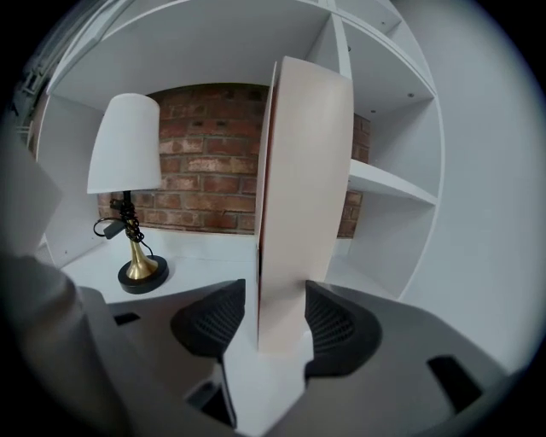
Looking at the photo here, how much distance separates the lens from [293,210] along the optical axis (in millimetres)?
79

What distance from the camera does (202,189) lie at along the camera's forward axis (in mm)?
370

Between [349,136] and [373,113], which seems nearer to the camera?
[349,136]

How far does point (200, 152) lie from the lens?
33.9 centimetres

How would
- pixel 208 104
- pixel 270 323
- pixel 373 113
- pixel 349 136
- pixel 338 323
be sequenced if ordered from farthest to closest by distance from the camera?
pixel 208 104 → pixel 373 113 → pixel 270 323 → pixel 349 136 → pixel 338 323

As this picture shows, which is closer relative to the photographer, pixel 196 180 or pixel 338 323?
pixel 338 323

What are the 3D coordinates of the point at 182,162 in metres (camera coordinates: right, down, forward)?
(-0.293, -0.173, 0.337)

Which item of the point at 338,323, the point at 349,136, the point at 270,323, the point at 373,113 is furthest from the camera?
the point at 373,113

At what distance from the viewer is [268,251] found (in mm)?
84

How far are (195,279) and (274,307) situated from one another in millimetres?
258

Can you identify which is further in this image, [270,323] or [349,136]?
[270,323]

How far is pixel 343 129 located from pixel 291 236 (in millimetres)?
83

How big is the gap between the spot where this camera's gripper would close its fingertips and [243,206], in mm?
325

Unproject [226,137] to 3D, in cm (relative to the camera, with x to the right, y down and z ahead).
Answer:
(-14.7, -24.1, 34.1)

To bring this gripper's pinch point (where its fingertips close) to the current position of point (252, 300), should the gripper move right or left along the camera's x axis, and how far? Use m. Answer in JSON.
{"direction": "left", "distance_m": 0.038}

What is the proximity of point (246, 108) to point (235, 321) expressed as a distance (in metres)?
0.484

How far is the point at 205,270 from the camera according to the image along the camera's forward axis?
298mm

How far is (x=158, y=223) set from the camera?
1.211 feet

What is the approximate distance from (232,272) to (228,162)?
0.316m

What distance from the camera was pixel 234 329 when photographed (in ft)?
0.245

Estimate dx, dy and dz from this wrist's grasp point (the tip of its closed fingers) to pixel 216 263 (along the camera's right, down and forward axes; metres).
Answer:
(-0.160, 0.077, 0.229)

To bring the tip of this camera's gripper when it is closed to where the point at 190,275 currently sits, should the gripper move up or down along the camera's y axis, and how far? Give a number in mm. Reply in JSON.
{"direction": "down", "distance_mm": 89}

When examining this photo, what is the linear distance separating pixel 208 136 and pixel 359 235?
1.871 ft

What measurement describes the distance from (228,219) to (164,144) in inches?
13.22

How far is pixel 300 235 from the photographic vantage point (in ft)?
0.276

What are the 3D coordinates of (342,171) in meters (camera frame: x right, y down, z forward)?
(0.046, -0.031, 0.080)

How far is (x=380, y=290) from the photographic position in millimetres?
254
